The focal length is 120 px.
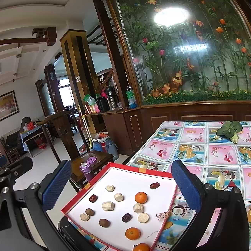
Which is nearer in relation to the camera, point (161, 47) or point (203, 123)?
point (203, 123)

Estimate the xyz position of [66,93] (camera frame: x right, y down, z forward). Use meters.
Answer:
(-2.434, -1.338, 4.345)

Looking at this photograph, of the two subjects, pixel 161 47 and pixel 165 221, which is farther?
pixel 161 47

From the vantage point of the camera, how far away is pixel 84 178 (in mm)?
839

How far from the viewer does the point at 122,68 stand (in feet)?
5.39

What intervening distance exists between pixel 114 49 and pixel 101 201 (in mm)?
1840

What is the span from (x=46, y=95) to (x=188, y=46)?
15.353 ft

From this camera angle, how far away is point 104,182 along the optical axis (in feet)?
1.22

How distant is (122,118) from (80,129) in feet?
2.03

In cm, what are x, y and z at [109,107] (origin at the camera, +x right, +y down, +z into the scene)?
(-25.2, -29.1, 191.1)

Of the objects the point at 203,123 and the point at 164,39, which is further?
the point at 164,39

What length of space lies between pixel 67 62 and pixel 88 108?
3.643ft

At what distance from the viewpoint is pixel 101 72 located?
5105 mm

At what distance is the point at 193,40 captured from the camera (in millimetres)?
924

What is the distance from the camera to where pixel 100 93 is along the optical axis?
2144 millimetres

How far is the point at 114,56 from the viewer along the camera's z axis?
1.53 m

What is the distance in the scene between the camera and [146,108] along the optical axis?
5.089 feet
